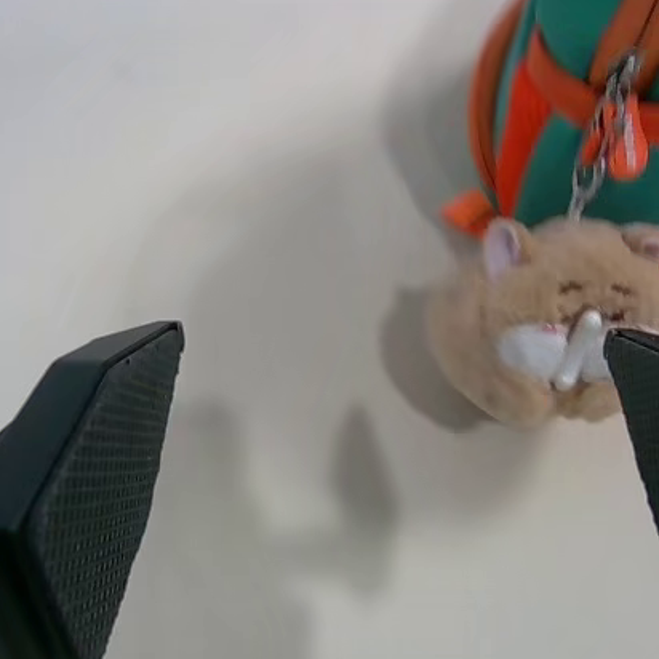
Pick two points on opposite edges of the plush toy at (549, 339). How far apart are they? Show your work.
Real span ~ 5.6 cm
Edges: (547, 222), (551, 417)
Span in pixels = sqrt((551 - 547)**2 + (417 - 222)**2) = 195 px
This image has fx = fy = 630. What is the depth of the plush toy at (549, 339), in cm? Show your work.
Distance from the camera = focal length * real span / span in pixels = 630 * 5.6 / 195 = 18.1 cm
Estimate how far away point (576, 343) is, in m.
0.162
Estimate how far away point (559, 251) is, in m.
0.168
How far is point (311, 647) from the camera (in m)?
0.194
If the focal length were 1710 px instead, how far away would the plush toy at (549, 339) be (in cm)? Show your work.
Distance from the camera = focal length * real span / span in pixels = 1710 * 5.6 / 195 = 49.1 cm
